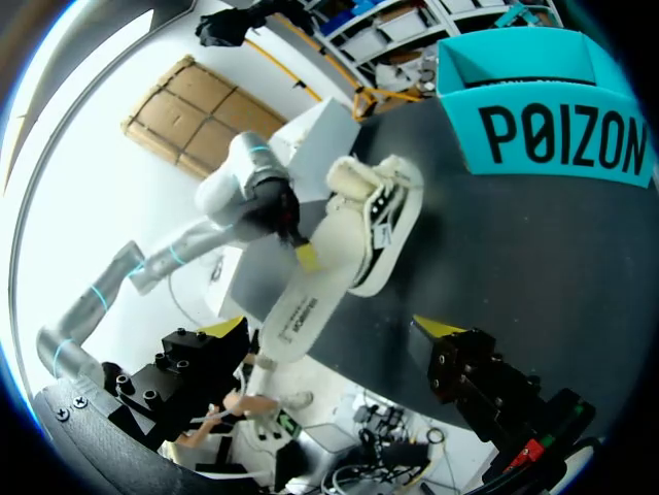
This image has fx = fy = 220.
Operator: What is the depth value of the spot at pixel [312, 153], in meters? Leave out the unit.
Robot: 0.51
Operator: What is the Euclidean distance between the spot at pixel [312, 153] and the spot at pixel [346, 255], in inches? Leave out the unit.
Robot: 13
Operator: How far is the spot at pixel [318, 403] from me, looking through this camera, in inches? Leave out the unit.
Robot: 43
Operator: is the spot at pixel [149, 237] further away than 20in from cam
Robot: yes
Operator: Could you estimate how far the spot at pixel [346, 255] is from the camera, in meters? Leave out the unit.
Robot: 0.31
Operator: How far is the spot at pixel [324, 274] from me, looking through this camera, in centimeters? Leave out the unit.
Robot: 29
